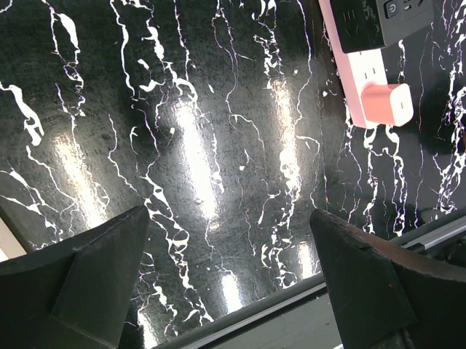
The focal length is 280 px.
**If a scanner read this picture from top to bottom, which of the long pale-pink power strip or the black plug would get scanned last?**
The long pale-pink power strip.

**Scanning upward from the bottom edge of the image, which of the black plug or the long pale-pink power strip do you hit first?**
The long pale-pink power strip.

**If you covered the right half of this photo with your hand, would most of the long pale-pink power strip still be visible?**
No.

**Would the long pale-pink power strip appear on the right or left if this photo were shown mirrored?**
Left.

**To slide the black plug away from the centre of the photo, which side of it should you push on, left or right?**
Left.

